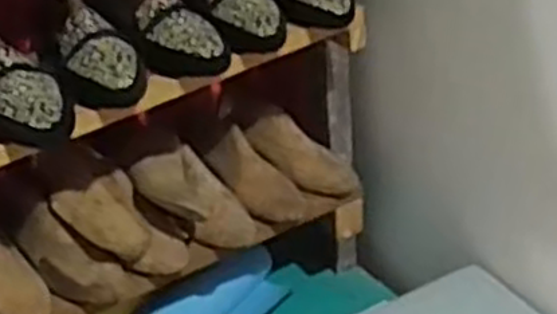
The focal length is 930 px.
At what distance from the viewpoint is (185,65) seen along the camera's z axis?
0.988m

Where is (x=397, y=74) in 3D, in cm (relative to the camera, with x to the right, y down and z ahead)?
(15.7, -10.9, 123.2)

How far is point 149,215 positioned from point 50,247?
0.124 metres

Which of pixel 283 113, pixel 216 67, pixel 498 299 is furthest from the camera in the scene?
pixel 283 113

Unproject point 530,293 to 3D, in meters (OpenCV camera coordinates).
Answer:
(0.293, 0.158, 1.098)

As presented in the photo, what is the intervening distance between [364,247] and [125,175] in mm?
429

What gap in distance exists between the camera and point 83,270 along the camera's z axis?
1059mm

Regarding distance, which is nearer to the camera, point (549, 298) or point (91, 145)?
point (549, 298)

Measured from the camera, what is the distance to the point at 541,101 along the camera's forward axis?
987mm

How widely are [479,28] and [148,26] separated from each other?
0.368 metres

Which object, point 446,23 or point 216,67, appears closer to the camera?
point 216,67

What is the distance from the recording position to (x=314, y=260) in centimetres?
140.7

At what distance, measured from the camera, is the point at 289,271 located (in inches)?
54.34

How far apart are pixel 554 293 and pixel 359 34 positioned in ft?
1.209

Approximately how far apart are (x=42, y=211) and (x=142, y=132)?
16.9cm

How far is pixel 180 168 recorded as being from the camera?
3.767ft

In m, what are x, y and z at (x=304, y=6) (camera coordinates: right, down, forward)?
(0.029, -0.172, 1.059)

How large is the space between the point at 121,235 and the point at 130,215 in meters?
0.039

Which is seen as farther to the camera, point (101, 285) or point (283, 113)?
point (283, 113)

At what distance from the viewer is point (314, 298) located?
1.354 meters

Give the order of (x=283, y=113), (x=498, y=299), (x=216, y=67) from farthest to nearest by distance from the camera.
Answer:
(x=283, y=113) → (x=498, y=299) → (x=216, y=67)

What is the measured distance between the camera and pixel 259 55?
1039 millimetres

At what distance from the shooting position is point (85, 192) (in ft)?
3.653
